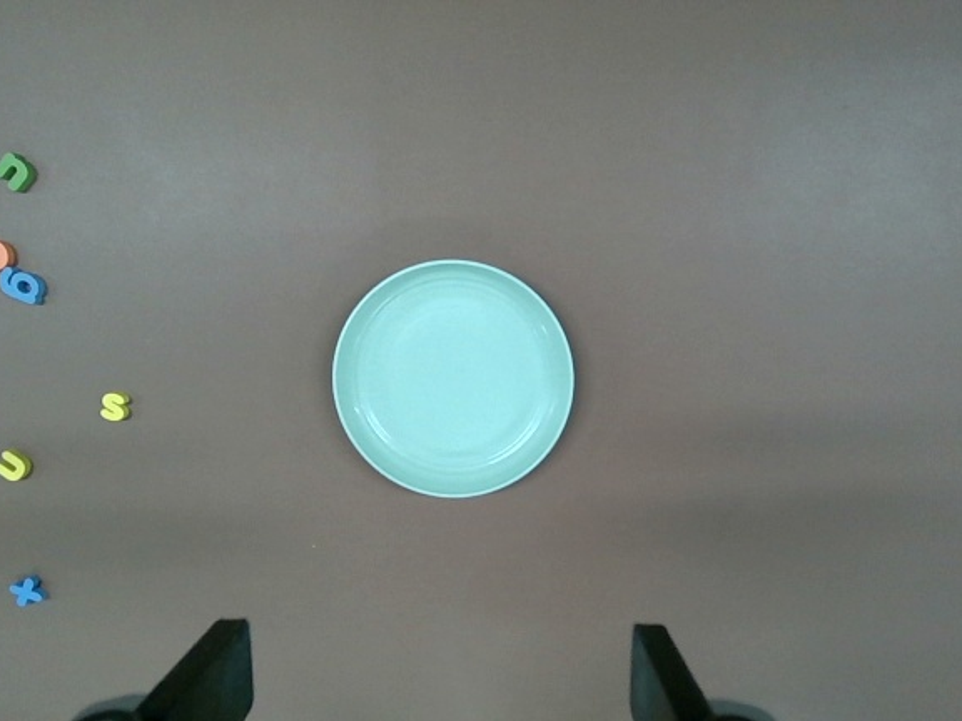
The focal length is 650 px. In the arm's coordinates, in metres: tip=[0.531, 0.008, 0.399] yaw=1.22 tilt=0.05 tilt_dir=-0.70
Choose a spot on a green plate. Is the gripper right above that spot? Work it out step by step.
Green plate: at (455, 378)
Spot straight below the gripper: (481, 396)
Error right in the picture ~ -0.022 m
Error up in the picture ~ 0.016 m
Picture right, in the arm's axes = (cos(yaw), sin(yaw)) = (cos(1.22), sin(1.22)) = (0.344, 0.939)
Picture up, in the arm's axes = (-sin(yaw), cos(yaw)) = (-0.939, 0.344)
Move = error right * picture right + error up * picture up = -0.022 * (0.344, 0.939) + 0.016 * (-0.939, 0.344) = (-0.023, -0.015) m
New position = tip + move = (0.531, 0.008) + (-0.023, -0.015) = (0.508, -0.007) m
Distance to move = sqrt((-0.023)**2 + (-0.015)**2) = 0.027 m
Lined up (within 0.02 m)? 0.027 >= 0.02, so no
